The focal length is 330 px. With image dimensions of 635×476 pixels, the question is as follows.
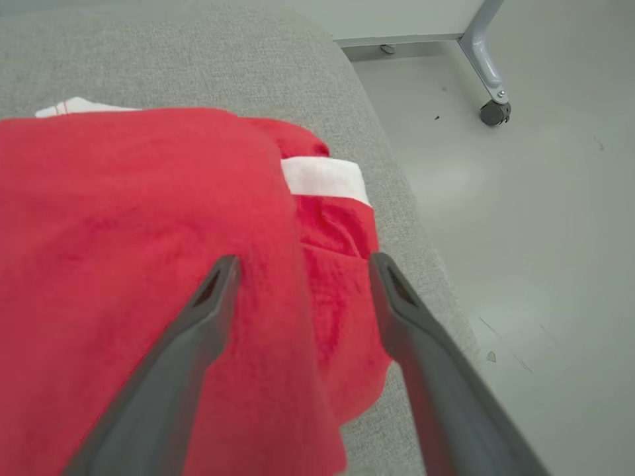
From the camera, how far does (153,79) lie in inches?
8.01

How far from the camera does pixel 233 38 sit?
0.789 ft

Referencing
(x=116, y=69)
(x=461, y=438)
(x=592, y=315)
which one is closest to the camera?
(x=461, y=438)

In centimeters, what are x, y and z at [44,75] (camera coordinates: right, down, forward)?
(-17.3, -10.4, 18.8)

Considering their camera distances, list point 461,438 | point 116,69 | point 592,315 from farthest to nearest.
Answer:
1. point 592,315
2. point 116,69
3. point 461,438

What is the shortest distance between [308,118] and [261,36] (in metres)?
0.09

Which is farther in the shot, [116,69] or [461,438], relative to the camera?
[116,69]

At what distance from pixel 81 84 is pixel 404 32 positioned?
2.407 ft

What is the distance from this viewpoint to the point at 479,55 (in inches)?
30.44

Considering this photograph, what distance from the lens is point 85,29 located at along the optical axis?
0.21 meters

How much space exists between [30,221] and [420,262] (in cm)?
19.8

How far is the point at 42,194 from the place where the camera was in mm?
125

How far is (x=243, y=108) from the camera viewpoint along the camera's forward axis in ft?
0.69

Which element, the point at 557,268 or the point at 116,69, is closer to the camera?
the point at 116,69

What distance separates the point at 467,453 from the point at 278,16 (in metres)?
0.31

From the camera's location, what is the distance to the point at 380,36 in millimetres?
715

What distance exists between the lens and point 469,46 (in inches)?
30.73

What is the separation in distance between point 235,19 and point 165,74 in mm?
87

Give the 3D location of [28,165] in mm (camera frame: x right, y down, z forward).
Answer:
(-125, -31, 128)

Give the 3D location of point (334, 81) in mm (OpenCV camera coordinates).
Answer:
(13, -120, 250)

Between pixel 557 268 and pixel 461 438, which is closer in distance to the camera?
pixel 461 438

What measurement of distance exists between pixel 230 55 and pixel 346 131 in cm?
10.2

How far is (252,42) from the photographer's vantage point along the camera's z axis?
0.24 meters
